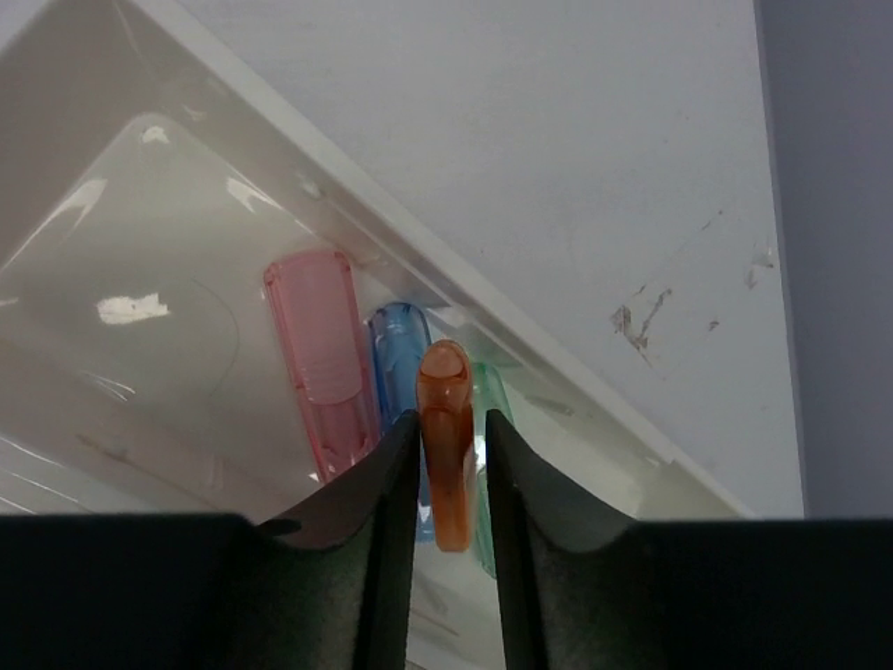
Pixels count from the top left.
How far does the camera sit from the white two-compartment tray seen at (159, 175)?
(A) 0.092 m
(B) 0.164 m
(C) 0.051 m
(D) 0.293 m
B
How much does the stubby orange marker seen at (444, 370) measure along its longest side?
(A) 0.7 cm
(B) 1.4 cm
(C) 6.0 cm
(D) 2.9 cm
C
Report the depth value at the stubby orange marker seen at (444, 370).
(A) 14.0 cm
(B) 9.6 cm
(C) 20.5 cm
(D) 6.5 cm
A
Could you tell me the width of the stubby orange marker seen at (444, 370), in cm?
1.2 cm
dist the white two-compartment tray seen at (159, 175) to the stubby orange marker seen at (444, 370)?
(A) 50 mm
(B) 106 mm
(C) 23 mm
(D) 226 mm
B
